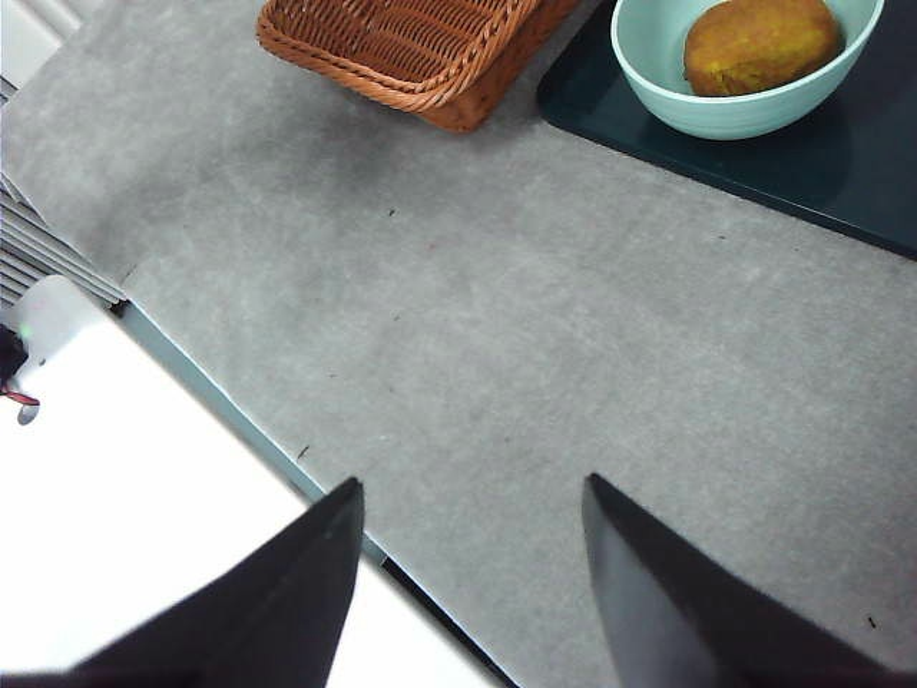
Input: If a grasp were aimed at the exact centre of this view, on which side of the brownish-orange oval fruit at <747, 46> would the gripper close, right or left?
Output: left
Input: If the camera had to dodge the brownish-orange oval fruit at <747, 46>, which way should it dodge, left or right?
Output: left
